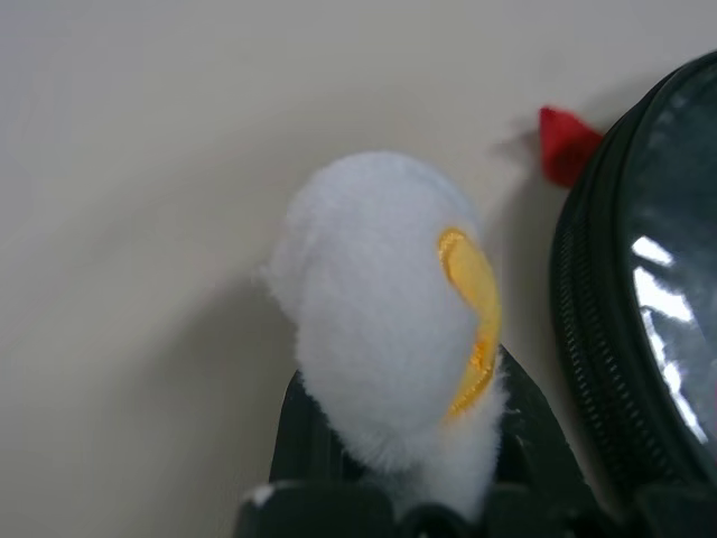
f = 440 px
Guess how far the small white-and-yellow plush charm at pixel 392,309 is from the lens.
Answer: Roughly 5.8 cm from the viewpoint.
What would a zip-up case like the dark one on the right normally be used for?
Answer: Storing and carrying small items
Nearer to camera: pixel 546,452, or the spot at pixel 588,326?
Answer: It looks like pixel 546,452 is nearer.
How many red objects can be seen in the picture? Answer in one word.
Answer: One
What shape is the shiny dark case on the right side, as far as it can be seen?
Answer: It has a rounded, curved outline, like part of a circle or oval.
